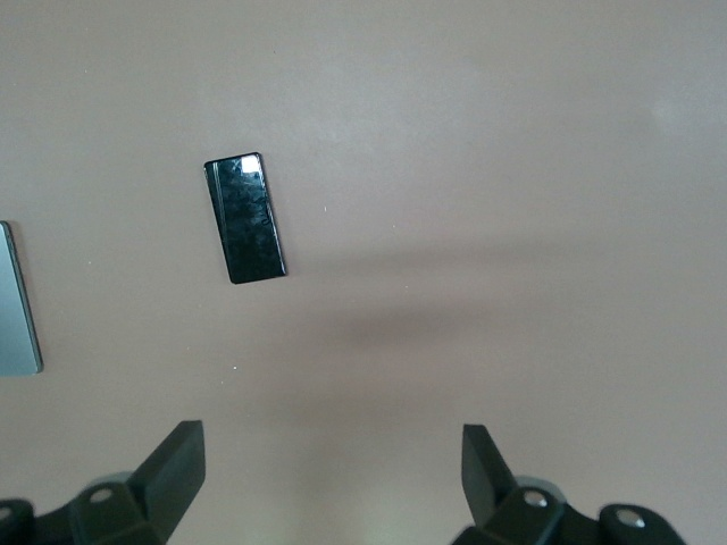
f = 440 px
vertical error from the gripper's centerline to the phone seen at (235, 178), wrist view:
up by 13.3 cm
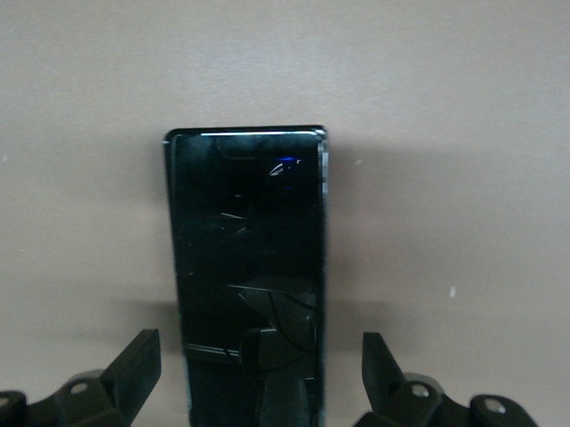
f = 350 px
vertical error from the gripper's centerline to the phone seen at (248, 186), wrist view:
up by 7.3 cm
